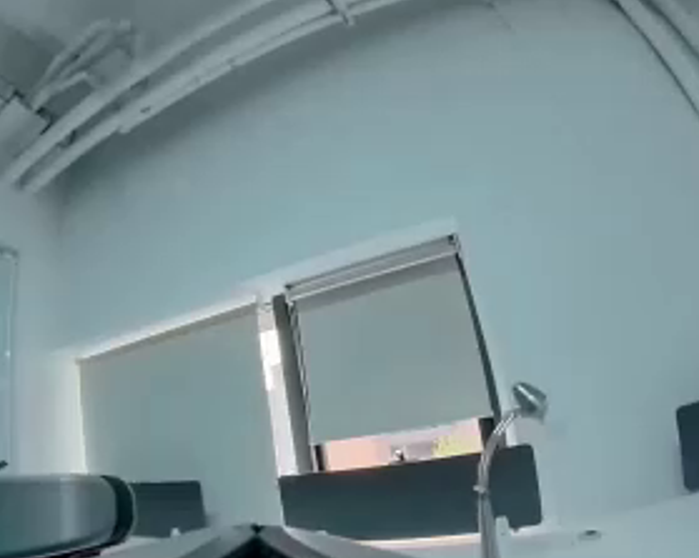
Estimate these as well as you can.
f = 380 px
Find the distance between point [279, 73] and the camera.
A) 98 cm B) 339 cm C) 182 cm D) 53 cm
C

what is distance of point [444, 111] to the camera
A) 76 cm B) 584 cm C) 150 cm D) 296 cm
C

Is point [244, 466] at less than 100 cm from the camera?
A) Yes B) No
B

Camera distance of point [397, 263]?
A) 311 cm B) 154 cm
B

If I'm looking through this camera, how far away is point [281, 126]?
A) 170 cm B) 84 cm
A

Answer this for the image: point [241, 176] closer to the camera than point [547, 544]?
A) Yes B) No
B

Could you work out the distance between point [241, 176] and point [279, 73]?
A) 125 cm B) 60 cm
B

